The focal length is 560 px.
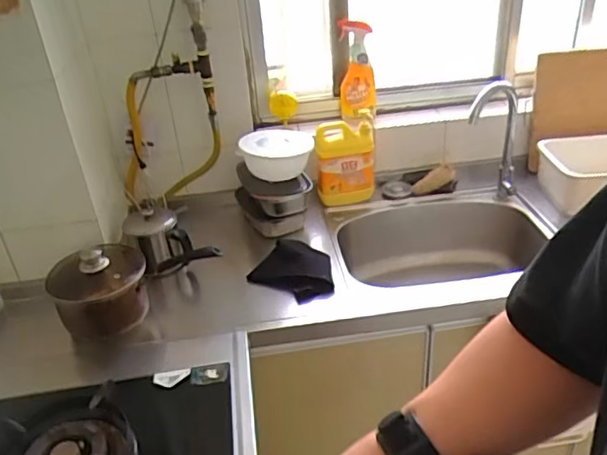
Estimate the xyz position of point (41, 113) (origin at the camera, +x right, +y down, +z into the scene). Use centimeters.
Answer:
(-50.0, -21.7, 106.7)

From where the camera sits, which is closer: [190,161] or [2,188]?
[2,188]

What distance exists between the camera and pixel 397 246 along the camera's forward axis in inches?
63.87

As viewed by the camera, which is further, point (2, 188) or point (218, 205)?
point (218, 205)

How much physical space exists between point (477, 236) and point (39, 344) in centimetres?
118.6

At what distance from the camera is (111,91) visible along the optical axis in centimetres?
128.7

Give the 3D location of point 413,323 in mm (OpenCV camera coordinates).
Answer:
(236, 207, 1205)

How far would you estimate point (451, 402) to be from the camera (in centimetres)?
45.0

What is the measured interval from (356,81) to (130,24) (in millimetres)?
642

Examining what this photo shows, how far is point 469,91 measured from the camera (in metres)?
1.820

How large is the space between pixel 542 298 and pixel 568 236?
48 mm

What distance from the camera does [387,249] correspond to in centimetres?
161.6

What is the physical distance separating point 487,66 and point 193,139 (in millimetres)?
1680

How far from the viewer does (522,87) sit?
1911 mm

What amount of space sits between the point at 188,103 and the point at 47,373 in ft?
2.245

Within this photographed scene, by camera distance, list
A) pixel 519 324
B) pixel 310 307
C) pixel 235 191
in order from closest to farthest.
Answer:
pixel 519 324
pixel 310 307
pixel 235 191

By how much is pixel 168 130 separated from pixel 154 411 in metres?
0.774

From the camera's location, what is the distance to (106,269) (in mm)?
1125

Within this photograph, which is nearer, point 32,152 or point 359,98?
point 32,152

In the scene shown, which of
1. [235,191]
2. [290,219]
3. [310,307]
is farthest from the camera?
[235,191]

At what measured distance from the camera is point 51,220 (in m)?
1.202

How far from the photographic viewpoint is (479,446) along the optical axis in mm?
442

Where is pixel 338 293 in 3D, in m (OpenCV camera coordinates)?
(0.077, 0.145, 1.225)
